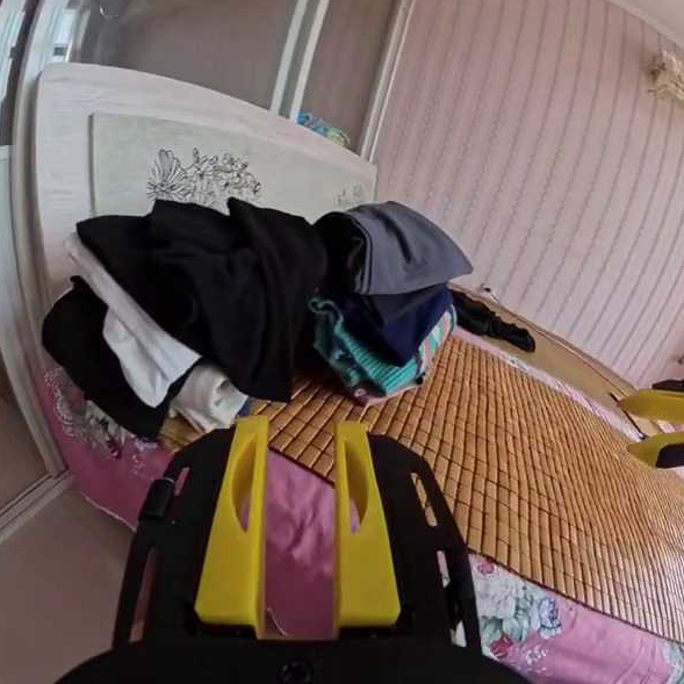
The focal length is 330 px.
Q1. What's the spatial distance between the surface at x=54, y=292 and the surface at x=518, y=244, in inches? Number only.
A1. 86.6

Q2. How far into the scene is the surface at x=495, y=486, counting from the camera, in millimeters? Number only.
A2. 522

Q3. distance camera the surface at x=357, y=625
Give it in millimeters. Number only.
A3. 50

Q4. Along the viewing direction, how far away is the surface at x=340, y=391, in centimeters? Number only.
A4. 62.4

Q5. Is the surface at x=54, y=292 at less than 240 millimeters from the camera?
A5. no

